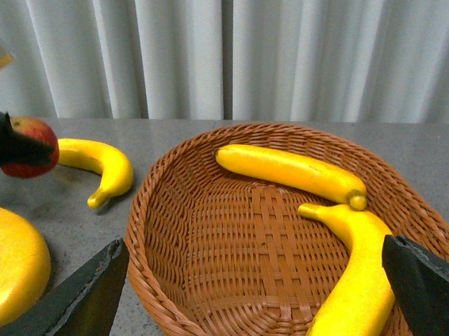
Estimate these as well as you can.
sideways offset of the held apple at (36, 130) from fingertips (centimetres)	left: 22.0
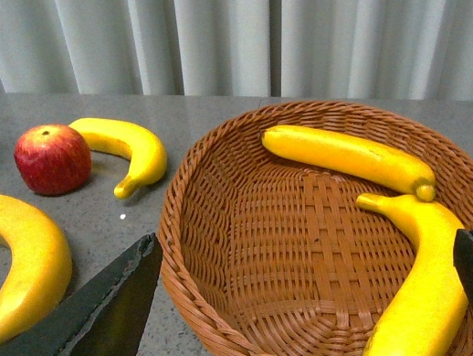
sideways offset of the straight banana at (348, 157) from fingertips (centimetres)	right: 7.3
